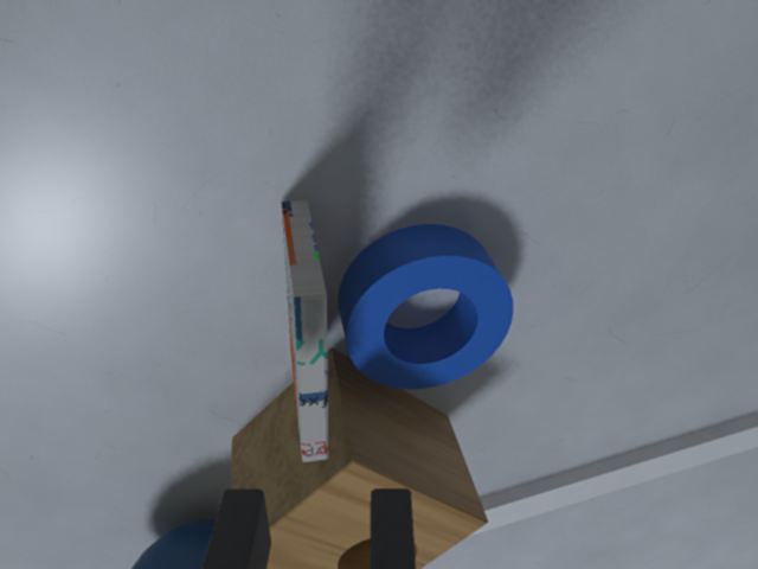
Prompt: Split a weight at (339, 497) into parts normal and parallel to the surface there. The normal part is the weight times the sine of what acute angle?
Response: 90 deg.

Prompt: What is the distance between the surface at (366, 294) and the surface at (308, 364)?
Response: 36 mm.

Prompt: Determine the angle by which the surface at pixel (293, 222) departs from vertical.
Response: 0 deg.

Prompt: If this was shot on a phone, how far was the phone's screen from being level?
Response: 38 deg.

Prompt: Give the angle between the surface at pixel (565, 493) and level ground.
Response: 0 deg.

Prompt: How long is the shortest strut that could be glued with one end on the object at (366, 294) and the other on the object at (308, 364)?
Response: 9 mm.

